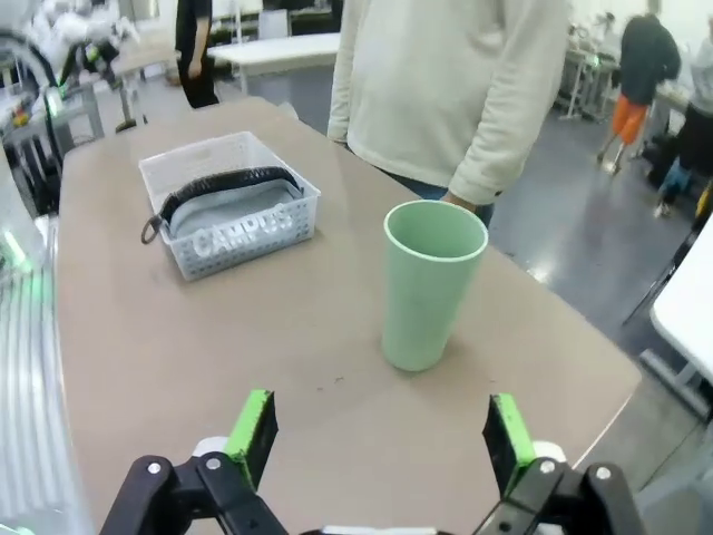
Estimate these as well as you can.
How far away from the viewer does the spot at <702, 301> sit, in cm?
50.8

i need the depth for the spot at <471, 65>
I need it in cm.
55.8

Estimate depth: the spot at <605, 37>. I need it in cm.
311.6

